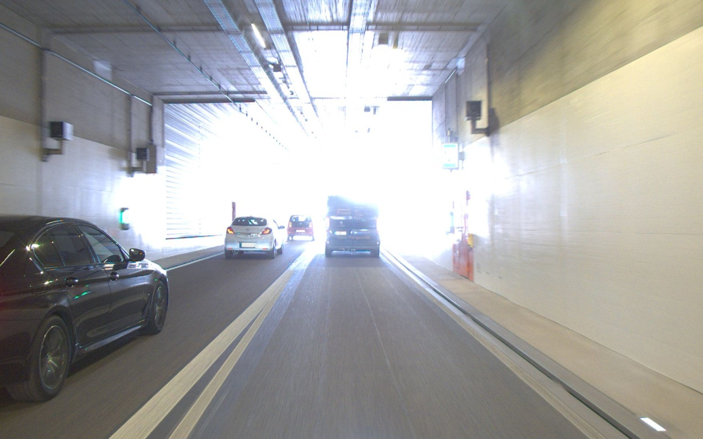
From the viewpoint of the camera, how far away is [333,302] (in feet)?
36.8

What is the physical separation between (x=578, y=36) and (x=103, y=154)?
38.5 feet

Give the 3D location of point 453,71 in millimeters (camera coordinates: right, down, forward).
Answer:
(2695, -3725, 17060)

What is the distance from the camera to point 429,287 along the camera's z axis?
13547mm

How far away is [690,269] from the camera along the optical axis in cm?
579

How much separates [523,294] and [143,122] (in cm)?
1261

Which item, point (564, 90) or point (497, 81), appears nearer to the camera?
point (564, 90)

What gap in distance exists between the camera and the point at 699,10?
556cm

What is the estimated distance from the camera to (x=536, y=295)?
10.2 meters

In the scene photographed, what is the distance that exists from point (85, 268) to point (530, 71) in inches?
289

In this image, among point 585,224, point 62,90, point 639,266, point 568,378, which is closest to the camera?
point 568,378

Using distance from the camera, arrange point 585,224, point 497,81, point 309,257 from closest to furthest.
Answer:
point 585,224 → point 497,81 → point 309,257

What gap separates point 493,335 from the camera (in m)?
8.30

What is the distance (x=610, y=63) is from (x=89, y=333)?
6642mm

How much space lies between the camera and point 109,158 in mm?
16200

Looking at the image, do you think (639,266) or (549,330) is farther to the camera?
(549,330)

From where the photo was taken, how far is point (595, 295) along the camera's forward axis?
7.91m

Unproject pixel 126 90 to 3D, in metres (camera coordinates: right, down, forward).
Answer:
(-6.11, -3.35, 17.49)

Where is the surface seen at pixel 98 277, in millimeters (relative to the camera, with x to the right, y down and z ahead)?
(-2471, 537, 6312)

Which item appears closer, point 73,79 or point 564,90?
point 564,90

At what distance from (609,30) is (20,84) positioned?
10062 mm

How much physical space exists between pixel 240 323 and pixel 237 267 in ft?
30.2

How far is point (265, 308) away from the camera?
10.5 m
